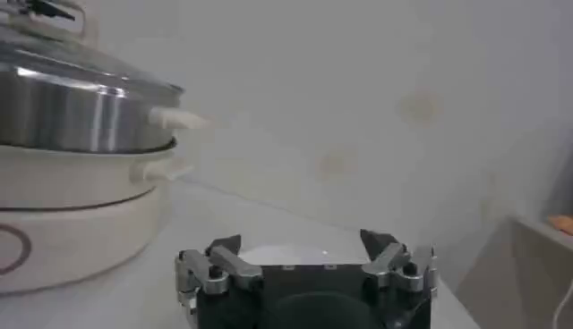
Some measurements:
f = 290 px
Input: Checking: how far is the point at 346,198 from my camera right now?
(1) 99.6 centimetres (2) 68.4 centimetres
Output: 2
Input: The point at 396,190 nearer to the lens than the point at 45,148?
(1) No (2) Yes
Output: 1
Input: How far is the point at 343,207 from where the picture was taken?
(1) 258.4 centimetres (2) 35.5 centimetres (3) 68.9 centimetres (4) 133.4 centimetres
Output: 3
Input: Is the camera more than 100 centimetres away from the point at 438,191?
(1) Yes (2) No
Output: 2
